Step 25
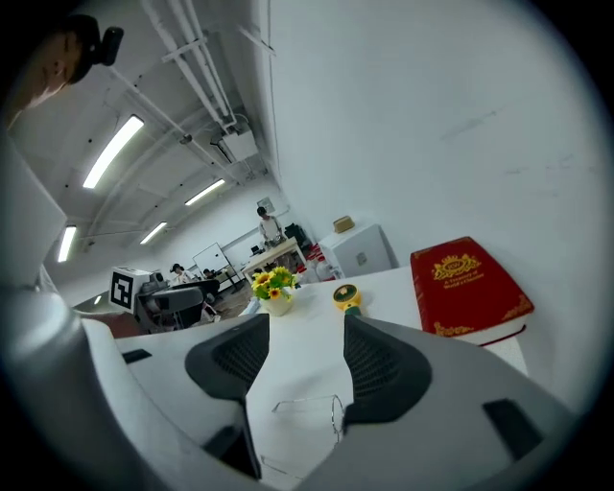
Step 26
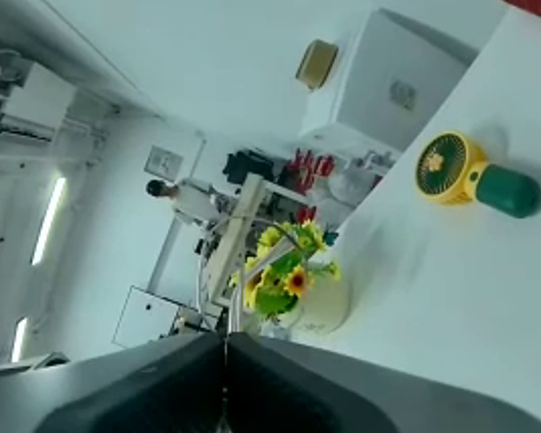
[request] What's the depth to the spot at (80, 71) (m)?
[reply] 2.84
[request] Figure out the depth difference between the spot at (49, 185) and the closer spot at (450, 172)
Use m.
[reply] 3.58
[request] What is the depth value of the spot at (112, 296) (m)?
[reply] 4.73
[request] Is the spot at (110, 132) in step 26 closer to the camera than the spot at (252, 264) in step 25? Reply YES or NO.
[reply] NO
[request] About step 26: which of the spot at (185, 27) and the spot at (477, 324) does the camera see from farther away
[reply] spot at (185, 27)
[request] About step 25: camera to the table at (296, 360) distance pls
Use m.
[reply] 0.29
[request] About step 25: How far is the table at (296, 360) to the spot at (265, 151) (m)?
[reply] 3.99
